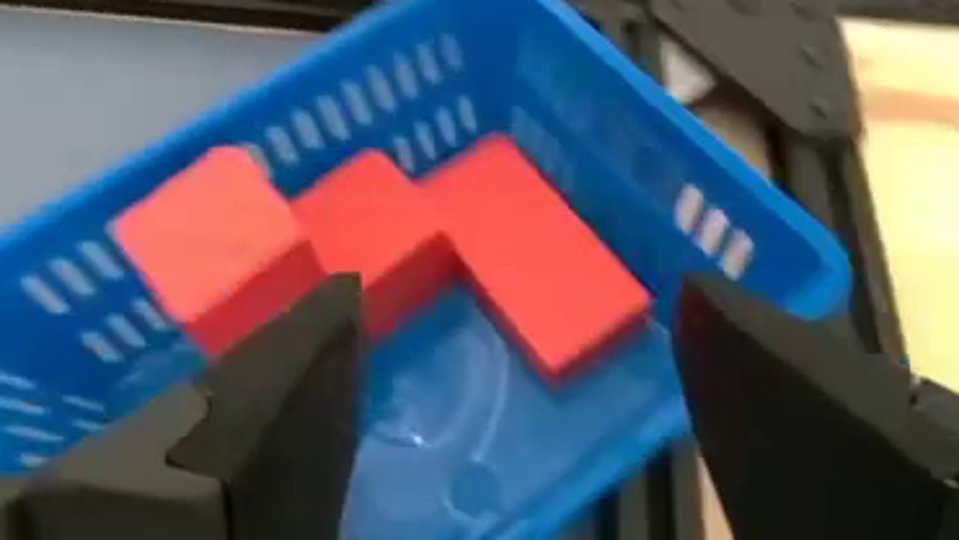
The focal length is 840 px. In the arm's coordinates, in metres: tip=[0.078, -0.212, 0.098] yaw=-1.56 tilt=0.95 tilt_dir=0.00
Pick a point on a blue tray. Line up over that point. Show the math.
Blue tray: pixel (471, 58)
Spot straight below the gripper: (475, 475)
Gap right in the picture ≈ 0.000 m
Gap up in the picture ≈ 0.095 m
Picture right, in the arm's axes = (cos(yaw), sin(yaw)) = (cos(-1.56), sin(-1.56)) = (0.011, -1.000)
Picture up, in the arm's axes = (-sin(yaw), cos(yaw)) = (1.000, 0.011)
Move = gap right · picture right + gap up · picture up = 0.000 · (0.011, -1.000) + 0.095 · (1.000, 0.011) = (0.095, 0.001) m
Goal = tip + move = (0.078, -0.212) + (0.095, 0.001) = (0.173, -0.211) m
Length of the move = √(0.095² + 0.001²) = 0.095 m
Lined up to begin with (within 0.02 m)? 0.095 ≥ 0.02, so no
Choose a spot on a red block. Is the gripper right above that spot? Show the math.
Red block: pixel (213, 244)
Spot straight below the gripper: (475, 475)
Gap right in the picture ≈ -0.053 m
Gap up in the picture ≈ 0.031 m
Picture right, in the arm's axes = (cos(yaw), sin(yaw)) = (cos(-1.56), sin(-1.56)) = (0.011, -1.000)
Picture up, in the arm's axes = (-sin(yaw), cos(yaw)) = (1.000, 0.011)
Move = gap right · picture right + gap up · picture up = -0.053 · (0.011, -1.000) + 0.031 · (1.000, 0.011) = (0.030, 0.053) m
Goal = tip + move = (0.078, -0.212) + (0.030, 0.053) = (0.108, -0.159) m
Length of the move = √(0.030² + 0.053²) = 0.061 m
Lined up (within 0.02 m)? 0.061 ≥ 0.02, so no
